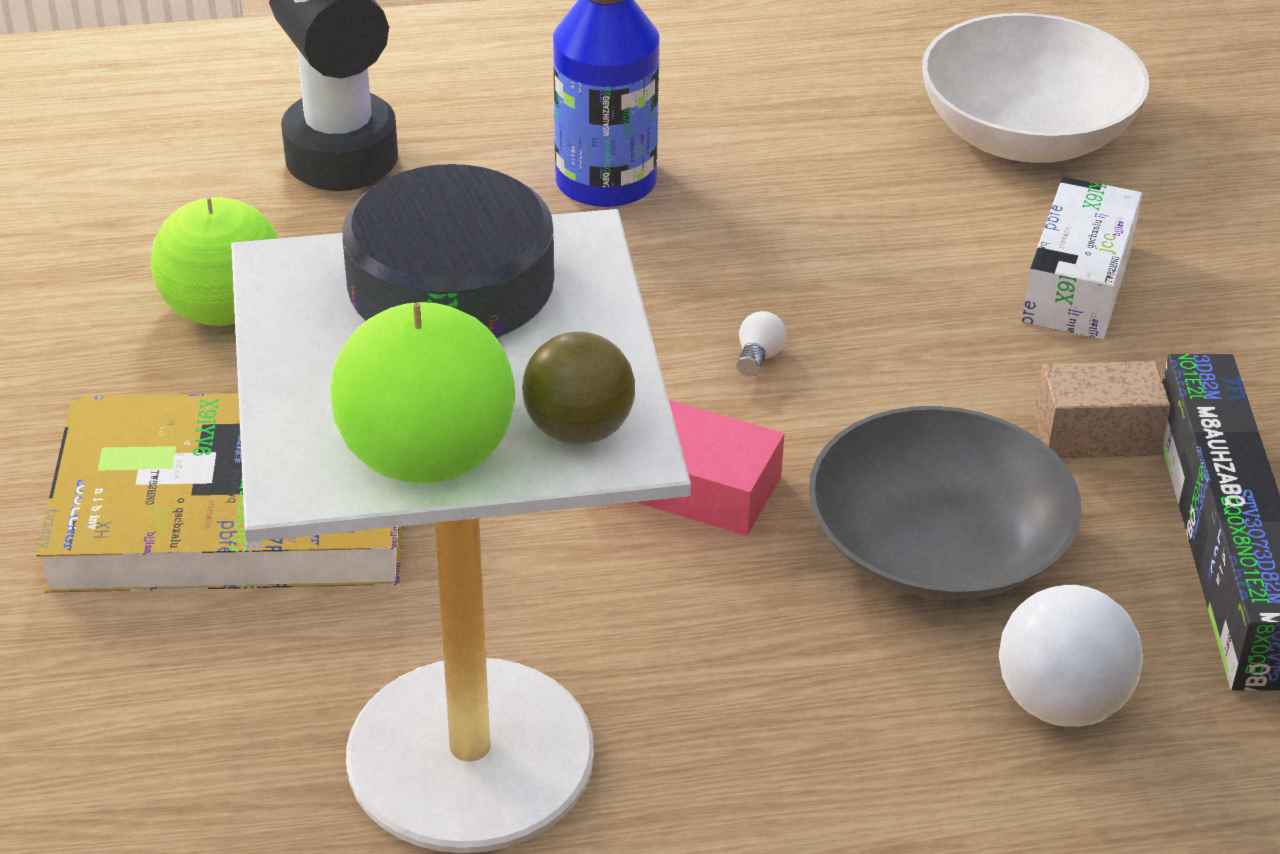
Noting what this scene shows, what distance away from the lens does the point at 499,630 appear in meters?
1.126

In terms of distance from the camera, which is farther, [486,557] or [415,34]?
[415,34]

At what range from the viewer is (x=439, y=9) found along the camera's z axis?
1568mm

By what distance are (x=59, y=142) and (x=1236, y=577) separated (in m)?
0.786

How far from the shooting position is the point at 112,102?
1476mm

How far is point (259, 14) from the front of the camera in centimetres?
318.6

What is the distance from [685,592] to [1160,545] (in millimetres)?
250

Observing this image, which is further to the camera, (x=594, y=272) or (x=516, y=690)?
(x=516, y=690)

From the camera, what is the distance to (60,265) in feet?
4.413

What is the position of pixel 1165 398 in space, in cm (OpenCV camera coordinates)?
(28.0, -1.5, 120.7)

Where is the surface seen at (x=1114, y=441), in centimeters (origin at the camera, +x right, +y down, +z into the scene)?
(25.5, 0.8, 121.9)

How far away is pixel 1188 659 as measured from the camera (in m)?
1.116

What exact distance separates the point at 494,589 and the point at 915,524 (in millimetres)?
222

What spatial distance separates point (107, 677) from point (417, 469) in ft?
1.149

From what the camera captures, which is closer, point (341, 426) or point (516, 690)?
point (341, 426)

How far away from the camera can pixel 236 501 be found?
1155mm

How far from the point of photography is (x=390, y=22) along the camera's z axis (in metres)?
1.554
